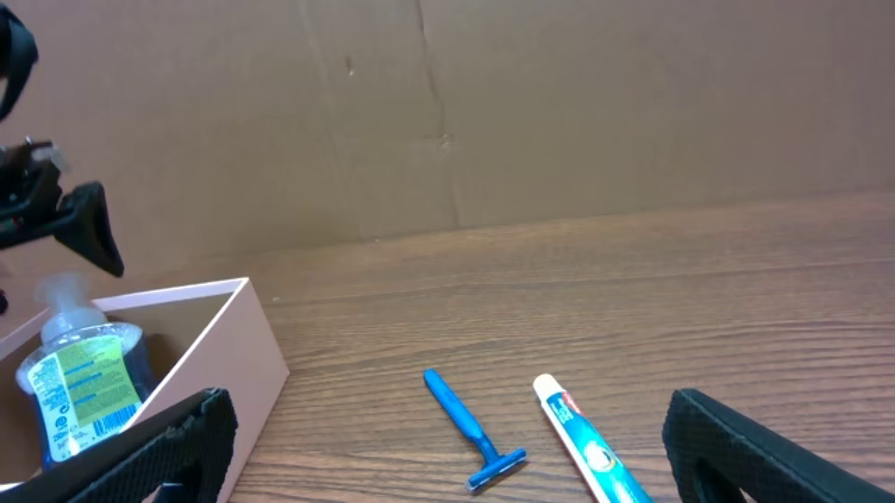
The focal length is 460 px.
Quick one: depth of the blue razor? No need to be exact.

28 centimeters.

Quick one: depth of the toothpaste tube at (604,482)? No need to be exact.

25 centimeters.

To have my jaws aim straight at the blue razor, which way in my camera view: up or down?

Down.

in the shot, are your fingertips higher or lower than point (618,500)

Higher.

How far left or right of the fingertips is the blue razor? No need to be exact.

Right by 3 centimeters.

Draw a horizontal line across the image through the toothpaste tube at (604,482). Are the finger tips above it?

Yes.

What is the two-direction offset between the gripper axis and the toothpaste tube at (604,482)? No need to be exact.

Right by 9 centimeters / down by 15 centimeters.

